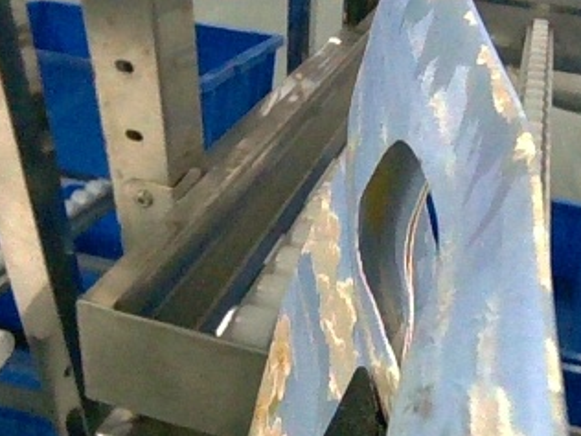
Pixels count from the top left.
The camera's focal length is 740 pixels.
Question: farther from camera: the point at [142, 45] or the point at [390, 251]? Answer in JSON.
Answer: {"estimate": "point at [142, 45]"}

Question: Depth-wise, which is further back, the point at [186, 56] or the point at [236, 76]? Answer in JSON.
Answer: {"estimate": "point at [236, 76]"}

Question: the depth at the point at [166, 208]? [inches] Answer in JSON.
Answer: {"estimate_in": 20.2}

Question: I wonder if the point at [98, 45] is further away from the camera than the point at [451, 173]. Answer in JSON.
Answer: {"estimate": true}

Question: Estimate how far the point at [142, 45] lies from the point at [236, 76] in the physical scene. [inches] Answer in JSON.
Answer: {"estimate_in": 24.3}

